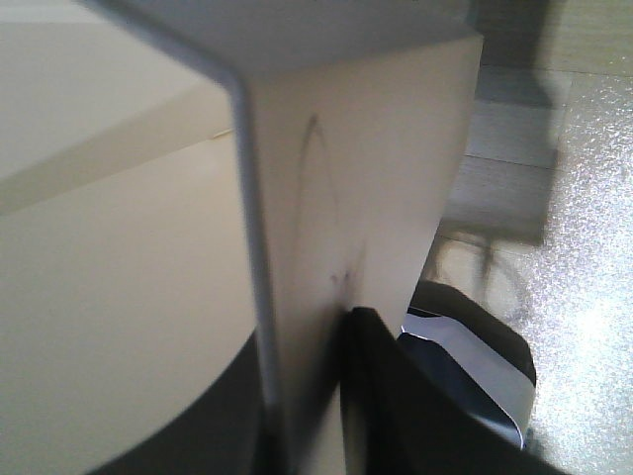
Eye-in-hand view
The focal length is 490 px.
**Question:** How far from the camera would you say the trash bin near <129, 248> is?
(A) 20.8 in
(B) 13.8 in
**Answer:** (B) 13.8 in

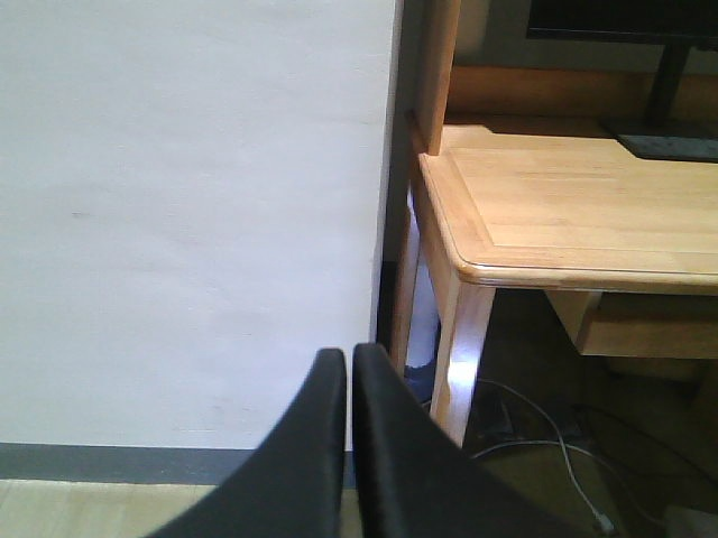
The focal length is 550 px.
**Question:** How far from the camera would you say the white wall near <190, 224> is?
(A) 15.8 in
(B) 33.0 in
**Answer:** (B) 33.0 in

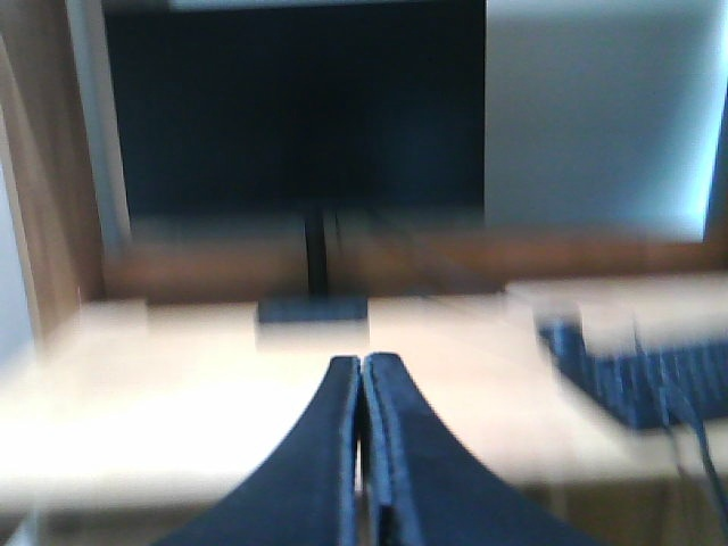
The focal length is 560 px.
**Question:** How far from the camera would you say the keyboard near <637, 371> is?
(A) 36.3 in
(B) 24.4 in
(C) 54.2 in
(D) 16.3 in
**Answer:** (B) 24.4 in

